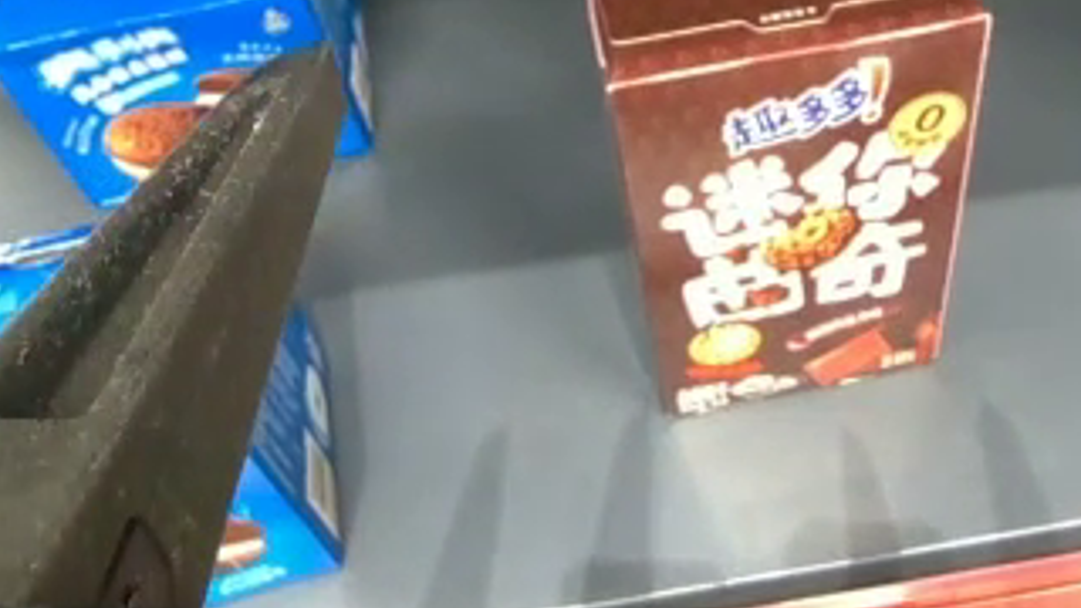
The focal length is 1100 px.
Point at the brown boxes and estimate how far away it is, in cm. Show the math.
Position in the image: (788, 153)
Edge pixels: (626, 194), (975, 131)
Span in the image = √((975 − 626)² + (194 − 131)²) = 355 px
True span ≈ 9.6 cm
Depth = focal length × true span / span in the image = 1100 × 9.6 / 355 = 29.7 cm
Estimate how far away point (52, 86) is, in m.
0.404
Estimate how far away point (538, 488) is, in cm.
34.3
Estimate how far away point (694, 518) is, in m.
0.334
